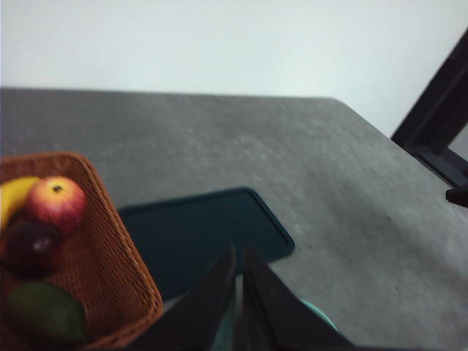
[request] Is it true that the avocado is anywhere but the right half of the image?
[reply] Yes
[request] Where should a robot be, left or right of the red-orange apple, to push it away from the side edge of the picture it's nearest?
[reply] Left
